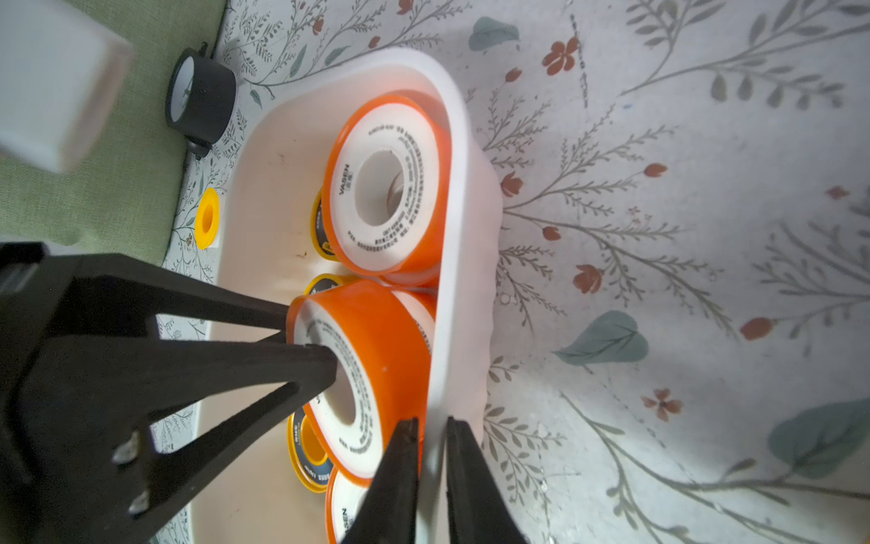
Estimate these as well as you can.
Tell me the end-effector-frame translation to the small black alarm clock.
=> left: 0.252m, up: 0.095m and forward: 0.306m
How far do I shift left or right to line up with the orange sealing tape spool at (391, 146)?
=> left: 0.018m
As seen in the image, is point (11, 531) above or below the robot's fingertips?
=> below
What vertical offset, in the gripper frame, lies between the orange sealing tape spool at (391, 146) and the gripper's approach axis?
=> up: 0.073m
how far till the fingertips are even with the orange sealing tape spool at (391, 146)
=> 0.074m
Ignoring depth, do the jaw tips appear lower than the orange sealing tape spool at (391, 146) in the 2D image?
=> yes
